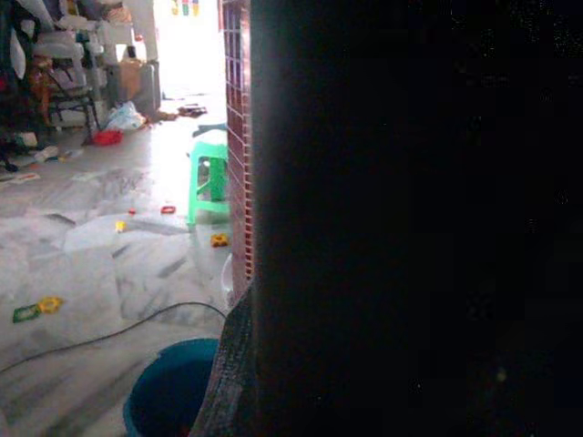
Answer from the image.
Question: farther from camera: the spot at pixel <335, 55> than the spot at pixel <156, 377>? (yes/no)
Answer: No

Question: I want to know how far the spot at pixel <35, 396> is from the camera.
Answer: About 967 mm

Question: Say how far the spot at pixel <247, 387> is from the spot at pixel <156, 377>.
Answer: About 825 mm

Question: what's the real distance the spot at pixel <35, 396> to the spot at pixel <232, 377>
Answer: About 1201 mm

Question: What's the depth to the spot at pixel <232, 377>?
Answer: About 62 mm

